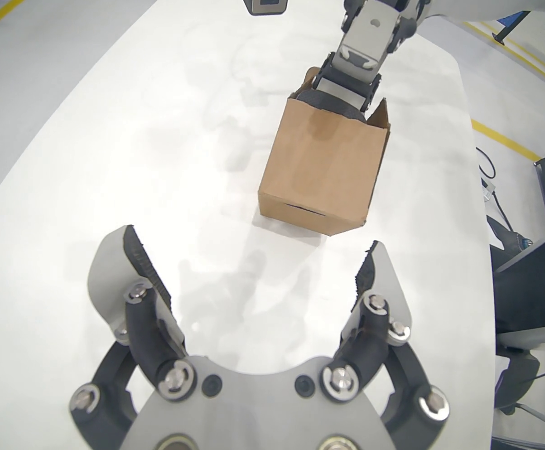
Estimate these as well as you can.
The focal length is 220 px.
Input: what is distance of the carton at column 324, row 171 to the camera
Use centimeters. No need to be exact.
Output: Around 16 centimeters
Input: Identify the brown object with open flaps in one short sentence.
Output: It is a cardboard box.
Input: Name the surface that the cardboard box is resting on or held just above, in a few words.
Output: a white table
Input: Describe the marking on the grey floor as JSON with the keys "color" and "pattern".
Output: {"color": "yellow", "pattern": "lines"}
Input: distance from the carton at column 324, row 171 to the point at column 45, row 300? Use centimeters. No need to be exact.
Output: Around 25 centimeters
